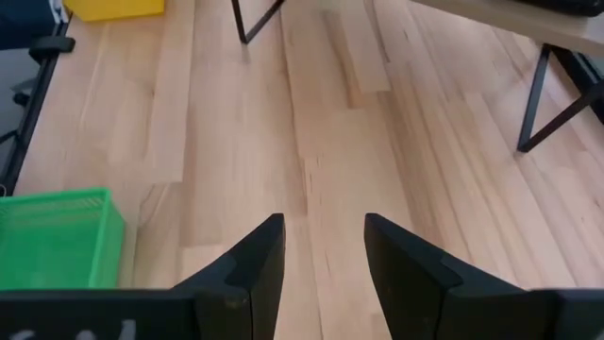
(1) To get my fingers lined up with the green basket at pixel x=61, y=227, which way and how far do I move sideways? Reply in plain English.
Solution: Lining my fingers up with the green basket at pixel x=61, y=227 takes a sideways move of 10.3 in left.
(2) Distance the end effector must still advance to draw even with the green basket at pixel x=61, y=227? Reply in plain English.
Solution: To be level with the green basket at pixel x=61, y=227, the gripper must still advance 7.2 in.
